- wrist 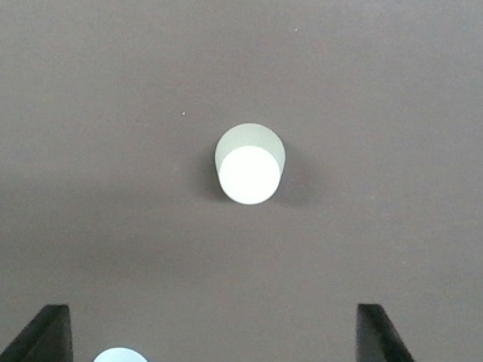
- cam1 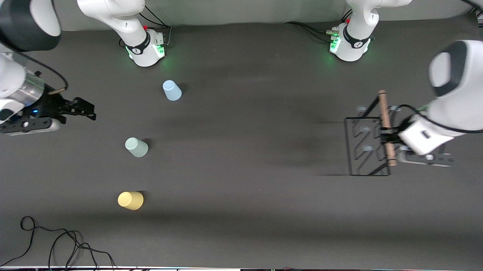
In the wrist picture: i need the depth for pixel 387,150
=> roughly 534mm
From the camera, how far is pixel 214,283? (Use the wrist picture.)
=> roughly 577mm
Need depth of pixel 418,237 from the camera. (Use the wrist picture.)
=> roughly 558mm
